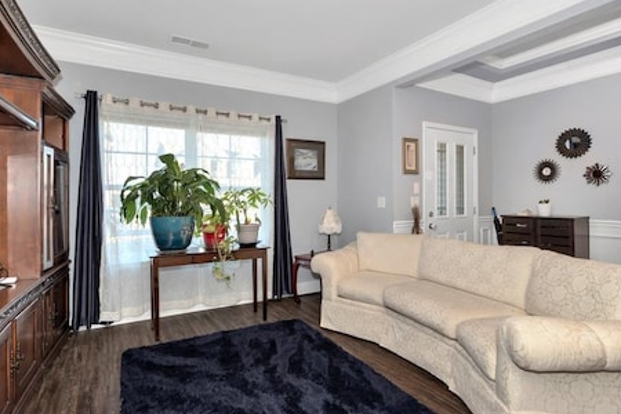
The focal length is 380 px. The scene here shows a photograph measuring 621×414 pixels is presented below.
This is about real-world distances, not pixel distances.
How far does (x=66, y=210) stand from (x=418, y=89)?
377cm

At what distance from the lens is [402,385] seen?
2423 mm

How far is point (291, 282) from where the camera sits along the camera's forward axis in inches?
172

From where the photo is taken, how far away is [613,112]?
4048 millimetres

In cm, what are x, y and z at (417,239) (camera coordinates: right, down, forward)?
(98, 29, 349)

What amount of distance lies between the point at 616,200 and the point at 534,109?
1365 millimetres

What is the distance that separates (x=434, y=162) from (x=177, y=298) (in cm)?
324

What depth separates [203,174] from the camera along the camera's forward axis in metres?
3.68

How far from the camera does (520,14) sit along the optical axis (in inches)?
108

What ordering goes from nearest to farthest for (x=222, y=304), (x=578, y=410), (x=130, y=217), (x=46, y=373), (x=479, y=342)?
(x=578, y=410) → (x=479, y=342) → (x=46, y=373) → (x=130, y=217) → (x=222, y=304)

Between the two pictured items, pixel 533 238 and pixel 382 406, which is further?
pixel 533 238

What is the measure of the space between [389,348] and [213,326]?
5.29 feet

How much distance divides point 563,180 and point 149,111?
15.2 feet

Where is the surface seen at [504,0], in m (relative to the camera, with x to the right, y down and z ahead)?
(1.43, -1.52, 2.79)

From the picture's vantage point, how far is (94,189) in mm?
3300

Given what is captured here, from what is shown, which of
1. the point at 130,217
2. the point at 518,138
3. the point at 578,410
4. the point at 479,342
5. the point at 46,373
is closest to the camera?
the point at 578,410

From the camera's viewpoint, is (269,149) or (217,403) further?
(269,149)

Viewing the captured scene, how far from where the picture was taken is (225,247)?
340 cm

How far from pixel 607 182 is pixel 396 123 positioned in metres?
2.32

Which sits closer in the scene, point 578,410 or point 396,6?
point 578,410

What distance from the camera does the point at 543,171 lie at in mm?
4644

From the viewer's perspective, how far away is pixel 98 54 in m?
3.38

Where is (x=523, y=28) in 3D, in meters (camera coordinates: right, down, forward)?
(1.55, -1.31, 2.77)
